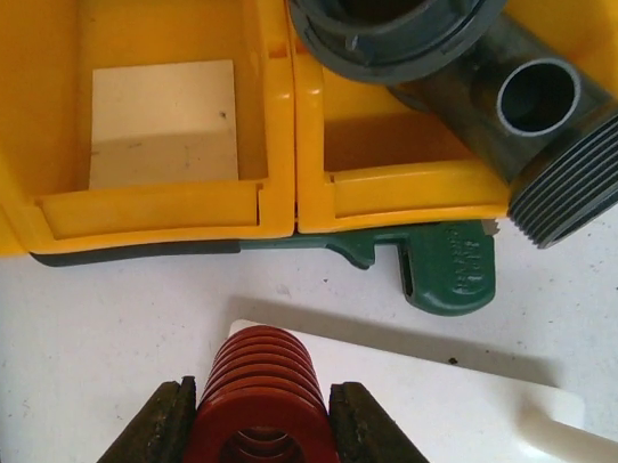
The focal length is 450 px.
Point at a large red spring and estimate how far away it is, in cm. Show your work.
Pixel: (260, 457)
Edge pixels: (195, 423), (327, 423)
Size in the image = 327 − 195 = 132 px
True size ≈ 2.4 cm
Distance = focal length × true size ÷ size in the image = 450 × 2.4 ÷ 132 = 8.2 cm
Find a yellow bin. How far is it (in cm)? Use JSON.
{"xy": [40, 34], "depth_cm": 20.1}
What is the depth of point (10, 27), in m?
0.178
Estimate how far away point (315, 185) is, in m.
0.177
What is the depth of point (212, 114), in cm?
23.0
